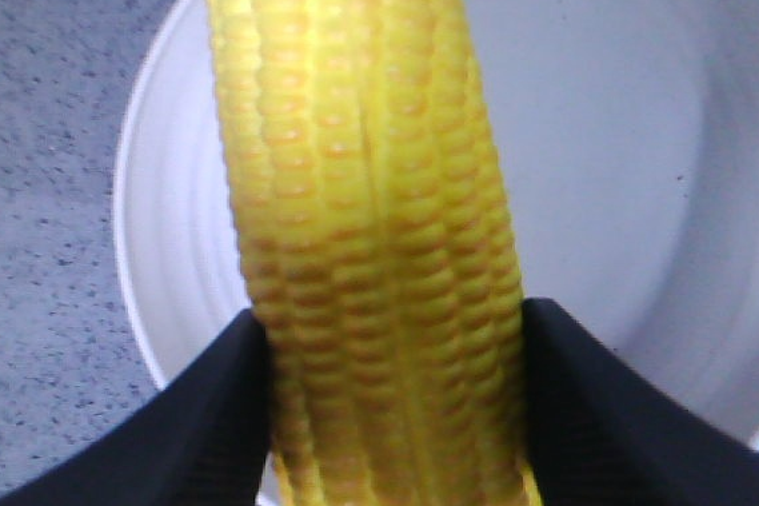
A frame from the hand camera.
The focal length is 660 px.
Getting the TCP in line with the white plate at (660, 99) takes 6.9 cm right and 2.9 cm up.
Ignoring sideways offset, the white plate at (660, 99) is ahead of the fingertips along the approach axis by 6.4 cm.
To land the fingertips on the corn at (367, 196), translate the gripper 0.4 cm left, 3.6 cm up and 1.5 cm back.
